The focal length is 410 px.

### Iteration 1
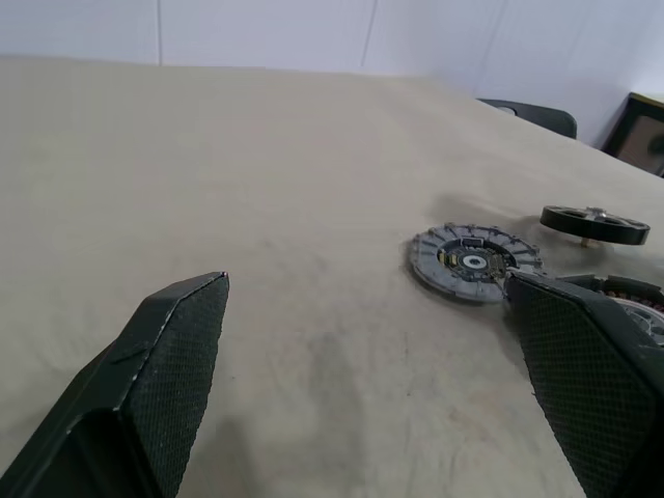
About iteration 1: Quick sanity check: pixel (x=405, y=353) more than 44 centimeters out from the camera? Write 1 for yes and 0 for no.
0
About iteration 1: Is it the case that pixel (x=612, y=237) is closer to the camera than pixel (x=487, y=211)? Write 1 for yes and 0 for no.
1

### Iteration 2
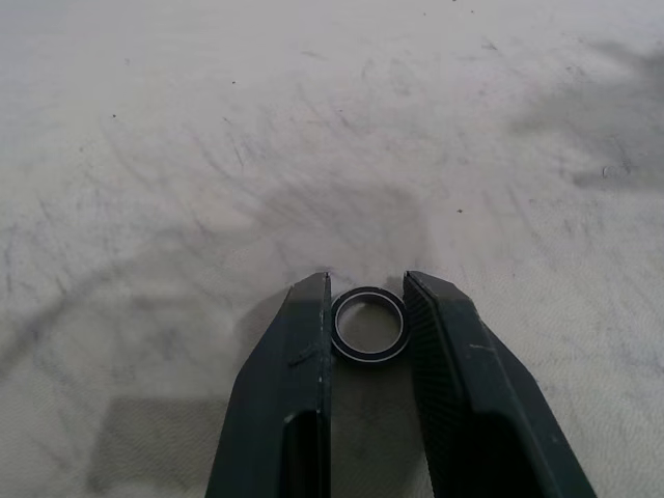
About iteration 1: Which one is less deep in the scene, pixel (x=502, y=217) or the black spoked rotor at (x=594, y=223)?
The black spoked rotor at (x=594, y=223) is in front.

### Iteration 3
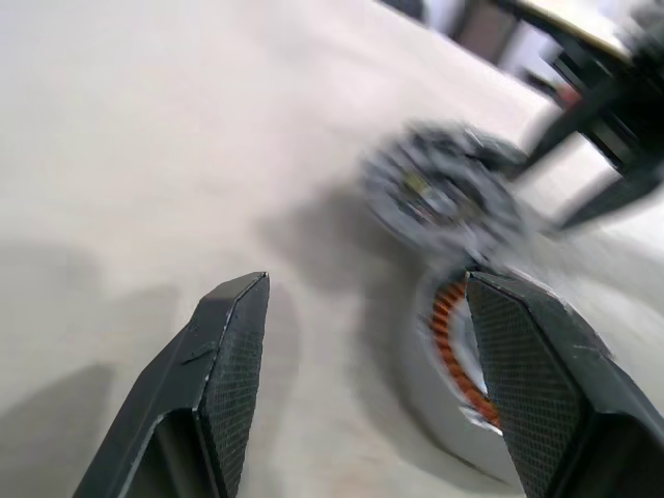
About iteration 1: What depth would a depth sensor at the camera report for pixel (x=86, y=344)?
18.5 centimeters or so.
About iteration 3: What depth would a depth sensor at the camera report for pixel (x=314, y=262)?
Close to 18.2 centimeters.
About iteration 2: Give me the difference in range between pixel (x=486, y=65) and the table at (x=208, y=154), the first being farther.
Close to 3.9 centimeters.
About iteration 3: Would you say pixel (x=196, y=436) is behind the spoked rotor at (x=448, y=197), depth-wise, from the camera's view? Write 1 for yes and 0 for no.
0
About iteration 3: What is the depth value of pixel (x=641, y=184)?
Roughly 17.7 centimeters.
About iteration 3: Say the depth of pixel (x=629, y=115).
Close to 17.4 centimeters.
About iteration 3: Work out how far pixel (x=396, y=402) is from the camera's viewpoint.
Looks like 14.4 centimeters.
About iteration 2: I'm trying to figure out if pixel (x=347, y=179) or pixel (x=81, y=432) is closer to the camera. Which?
Closer: pixel (x=81, y=432)
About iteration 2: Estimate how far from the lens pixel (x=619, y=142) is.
Roughly 14.4 centimeters.
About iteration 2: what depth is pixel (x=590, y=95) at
Around 16.3 centimeters.
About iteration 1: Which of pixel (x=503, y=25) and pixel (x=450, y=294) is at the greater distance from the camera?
My answer is pixel (x=503, y=25).
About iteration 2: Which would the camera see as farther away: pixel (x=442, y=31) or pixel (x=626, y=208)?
Pixel (x=442, y=31) is more distant.
